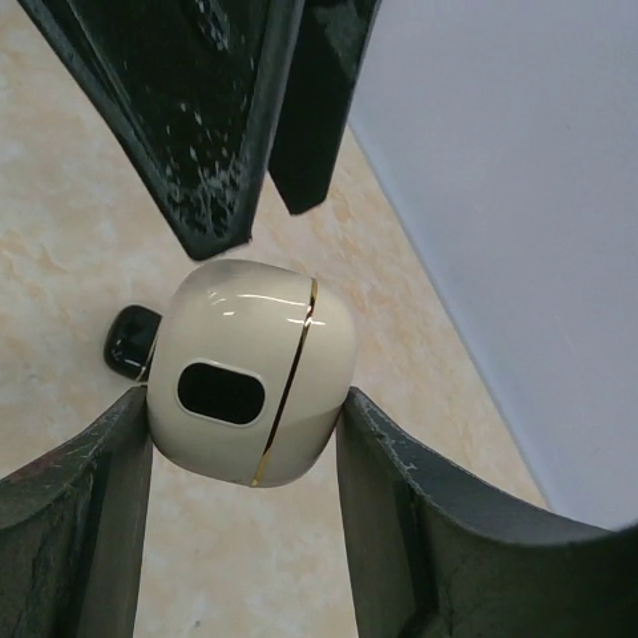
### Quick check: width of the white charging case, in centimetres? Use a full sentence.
The white charging case has a width of 4 centimetres.

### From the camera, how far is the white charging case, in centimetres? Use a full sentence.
In camera coordinates, the white charging case has a depth of 12 centimetres.

